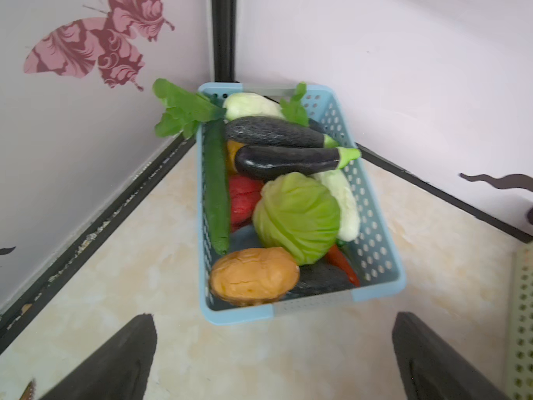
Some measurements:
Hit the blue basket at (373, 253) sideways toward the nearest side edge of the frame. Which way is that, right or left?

right

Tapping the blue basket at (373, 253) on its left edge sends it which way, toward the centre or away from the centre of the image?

away from the centre

